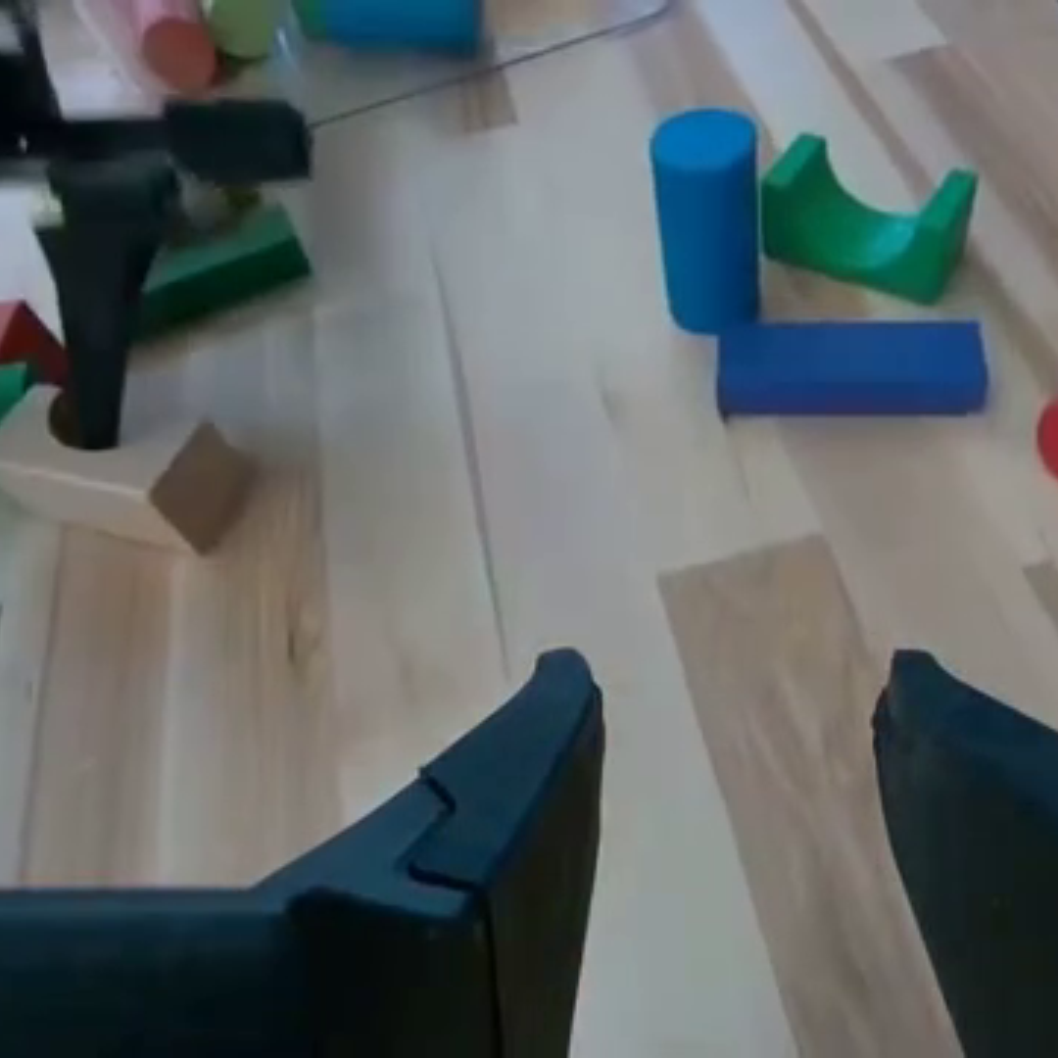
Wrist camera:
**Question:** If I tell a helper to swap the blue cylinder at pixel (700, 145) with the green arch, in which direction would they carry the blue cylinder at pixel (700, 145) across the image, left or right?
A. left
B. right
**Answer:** B. right

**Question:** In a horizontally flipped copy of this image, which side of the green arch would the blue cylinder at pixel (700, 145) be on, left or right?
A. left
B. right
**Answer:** B. right

